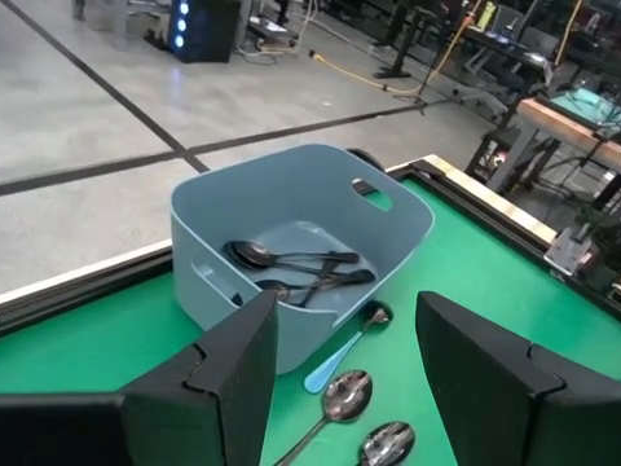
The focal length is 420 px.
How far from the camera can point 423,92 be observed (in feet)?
14.735

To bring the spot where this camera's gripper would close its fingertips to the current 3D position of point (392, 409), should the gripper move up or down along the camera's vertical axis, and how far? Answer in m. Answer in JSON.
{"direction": "down", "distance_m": 0.149}

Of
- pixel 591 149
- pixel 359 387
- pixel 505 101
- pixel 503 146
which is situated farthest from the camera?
pixel 505 101

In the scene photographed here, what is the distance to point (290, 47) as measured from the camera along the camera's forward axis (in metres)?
4.228

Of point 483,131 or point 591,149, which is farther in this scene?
point 483,131

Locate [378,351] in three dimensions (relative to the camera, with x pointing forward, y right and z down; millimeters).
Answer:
(449, 73, 127)

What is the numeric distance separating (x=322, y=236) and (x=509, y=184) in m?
2.240

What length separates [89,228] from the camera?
5.138ft

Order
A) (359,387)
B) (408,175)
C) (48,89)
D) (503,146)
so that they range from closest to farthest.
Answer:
(359,387), (408,175), (48,89), (503,146)

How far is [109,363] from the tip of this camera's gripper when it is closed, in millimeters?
309

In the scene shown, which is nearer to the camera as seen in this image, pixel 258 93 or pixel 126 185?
pixel 126 185

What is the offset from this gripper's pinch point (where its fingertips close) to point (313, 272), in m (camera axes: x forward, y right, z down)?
(0.393, -0.006, 0.027)

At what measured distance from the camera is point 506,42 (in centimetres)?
379.8

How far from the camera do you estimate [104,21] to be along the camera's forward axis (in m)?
3.303

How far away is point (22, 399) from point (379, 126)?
3.436m

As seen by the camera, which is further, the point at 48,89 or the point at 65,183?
the point at 48,89

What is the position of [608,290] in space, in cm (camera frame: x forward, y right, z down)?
(67.0, 48.1, 9.3)

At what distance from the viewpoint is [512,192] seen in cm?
259.3

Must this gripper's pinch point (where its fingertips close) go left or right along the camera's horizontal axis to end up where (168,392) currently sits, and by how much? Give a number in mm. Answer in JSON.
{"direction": "left", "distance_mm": 30}

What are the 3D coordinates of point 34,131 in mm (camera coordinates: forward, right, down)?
(1932, -1285, -472)

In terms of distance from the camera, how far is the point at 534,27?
3.868 m

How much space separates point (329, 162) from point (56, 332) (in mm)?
344

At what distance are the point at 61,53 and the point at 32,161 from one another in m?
1.285

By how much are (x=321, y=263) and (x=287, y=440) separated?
22.2 centimetres

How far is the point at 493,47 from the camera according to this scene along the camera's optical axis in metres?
3.821

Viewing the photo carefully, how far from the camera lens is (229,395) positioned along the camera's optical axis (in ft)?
0.210

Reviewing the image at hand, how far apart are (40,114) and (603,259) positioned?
2.364 meters
